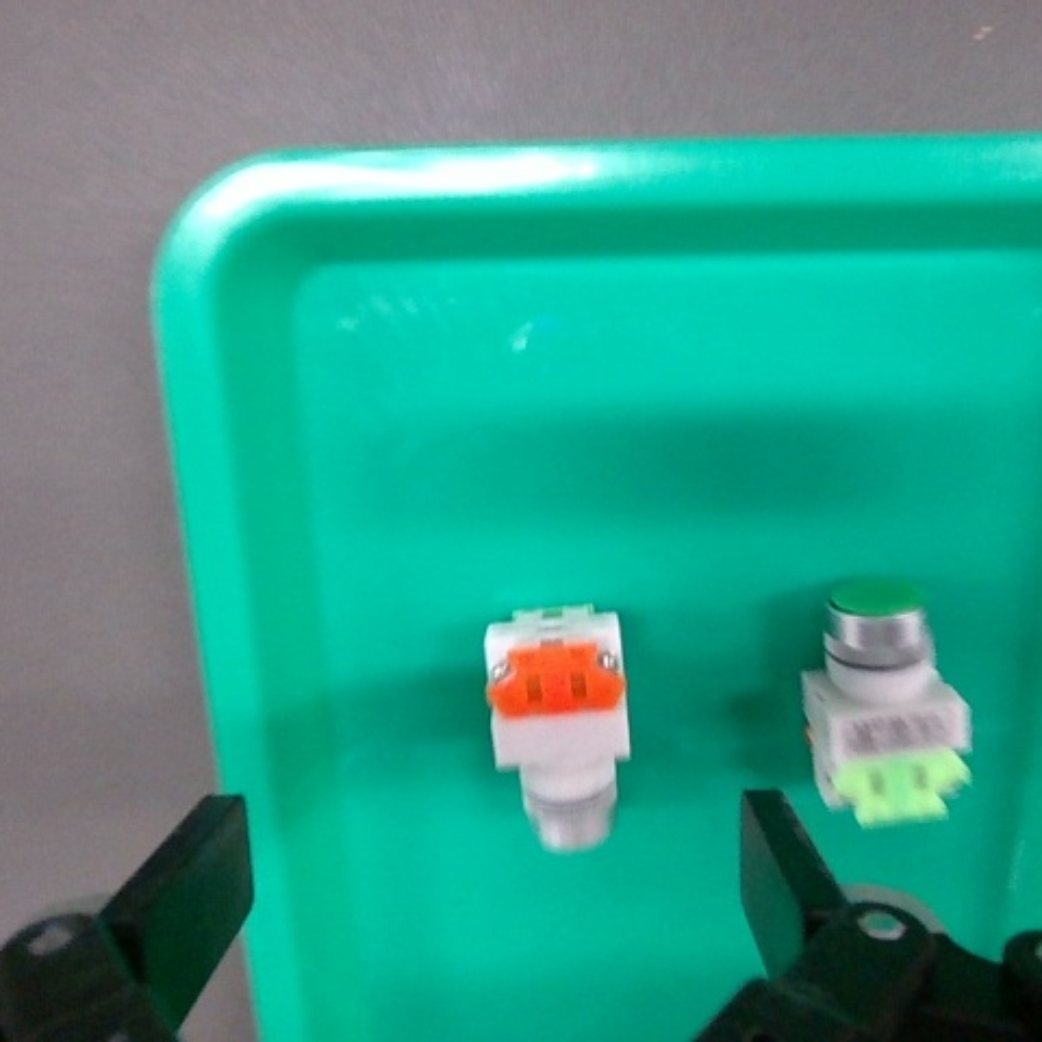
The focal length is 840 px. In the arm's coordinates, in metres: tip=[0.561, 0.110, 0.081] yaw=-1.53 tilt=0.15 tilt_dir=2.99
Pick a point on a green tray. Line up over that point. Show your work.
Green tray: pixel (702, 380)
Going straight down, the gripper lands at: (518, 713)
Offset right in the image: about 0.050 m
Offset up in the image: about 0.084 m
Image right, in the arm's axes = (cos(yaw), sin(yaw)) = (cos(-1.53), sin(-1.53)) = (0.041, -0.999)
Image up, in the arm's axes = (-sin(yaw), cos(yaw)) = (0.999, 0.041)
Move = offset right * image right + offset up * image up = 0.050 * (0.041, -0.999) + 0.084 * (0.999, 0.041) = (0.086, -0.047) m
Target = tip + move = (0.561, 0.110) + (0.086, -0.047) = (0.647, 0.063) m
Length of the move = sqrt(0.086^2 + (-0.047)^2) = 0.098 m
Lined up to begin with (within 0.02 m)? 0.098 >= 0.02, so no
